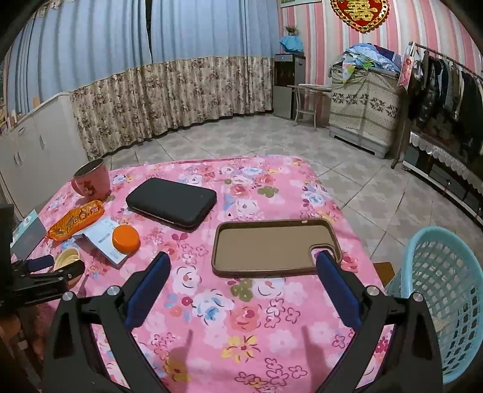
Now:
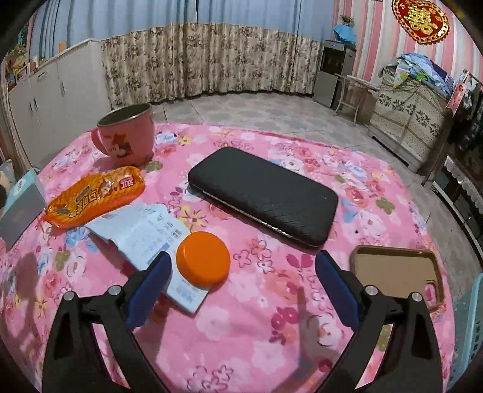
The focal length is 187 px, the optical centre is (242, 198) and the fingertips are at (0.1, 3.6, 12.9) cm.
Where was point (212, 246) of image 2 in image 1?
[128, 231]
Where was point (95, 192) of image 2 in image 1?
[77, 218]
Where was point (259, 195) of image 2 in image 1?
[160, 203]
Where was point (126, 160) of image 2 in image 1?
[94, 196]
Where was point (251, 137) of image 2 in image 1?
[171, 167]
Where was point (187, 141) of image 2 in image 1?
[131, 179]
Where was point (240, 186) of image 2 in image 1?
[151, 200]
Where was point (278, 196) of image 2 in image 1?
[171, 201]
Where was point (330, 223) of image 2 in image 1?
[206, 212]
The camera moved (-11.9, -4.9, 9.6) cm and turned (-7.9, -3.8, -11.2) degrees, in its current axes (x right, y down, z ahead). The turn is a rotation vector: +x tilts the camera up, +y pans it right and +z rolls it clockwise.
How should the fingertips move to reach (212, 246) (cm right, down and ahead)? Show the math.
Match in image 1: (128, 231)
Lens distortion: too large to triangulate
Estimated depth ≈ 13.0 cm
Right of the camera = (x − centre x) × depth ÷ focal length = (212 − 242) × 13.0 ÷ 187 = -2.1 cm
Down from the camera = (y − centre y) × depth ÷ focal length = (246 − 198) × 13.0 ÷ 187 = 3.3 cm
Offset = (right, down, depth) − fingertips = (-2.1, 3.3, 13.0) − (0.1, 3.6, 12.9) = (-2.2, -0.3, 0.1) cm
Is that point where the fingertips would close? maybe
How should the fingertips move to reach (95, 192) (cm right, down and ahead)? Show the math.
Match in image 1: (77, 218)
Lens distortion: too large to triangulate
Estimated depth ≈ 16.1 cm
Right of the camera ≈ -16.5 cm
Down from the camera ≈ -0.6 cm
Offset = (right, down, depth) − fingertips = (-16.5, -0.6, 16.1) − (0.1, 3.6, 12.9) = (-16.6, -4.2, 3.2) cm
Is that point where the fingertips would close? no
